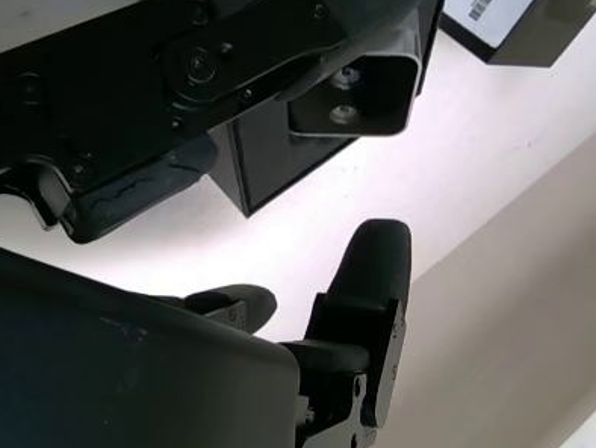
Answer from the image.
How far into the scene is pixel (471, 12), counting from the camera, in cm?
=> 26.3 centimeters from the camera.
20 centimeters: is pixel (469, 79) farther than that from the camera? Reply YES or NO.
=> YES
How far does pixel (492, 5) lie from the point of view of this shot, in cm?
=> It's roughly 25.7 centimeters from the lens.
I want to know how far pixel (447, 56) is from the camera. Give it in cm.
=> Its depth is about 31.6 centimeters.
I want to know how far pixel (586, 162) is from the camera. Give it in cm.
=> Close to 82.1 centimeters.
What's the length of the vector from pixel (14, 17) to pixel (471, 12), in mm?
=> approx 197 millimeters
